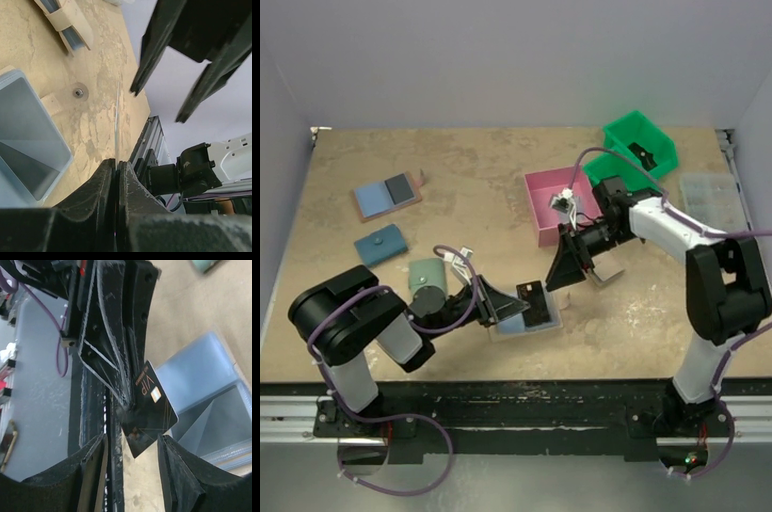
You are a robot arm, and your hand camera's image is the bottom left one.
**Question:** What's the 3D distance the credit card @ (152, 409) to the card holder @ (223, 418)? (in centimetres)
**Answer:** Straight line: 8.2 cm.

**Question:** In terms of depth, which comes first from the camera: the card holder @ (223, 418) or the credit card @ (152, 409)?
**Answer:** It looks like the credit card is nearer.

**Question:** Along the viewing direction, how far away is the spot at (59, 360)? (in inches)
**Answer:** Depth: 21.9 in.

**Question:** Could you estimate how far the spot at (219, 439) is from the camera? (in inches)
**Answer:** Close to 8.2 in.

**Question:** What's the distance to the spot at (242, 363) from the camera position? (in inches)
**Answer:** The camera is 9.1 in from the spot at (242, 363).

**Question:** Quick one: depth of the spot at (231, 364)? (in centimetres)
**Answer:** It's 22.4 cm away.

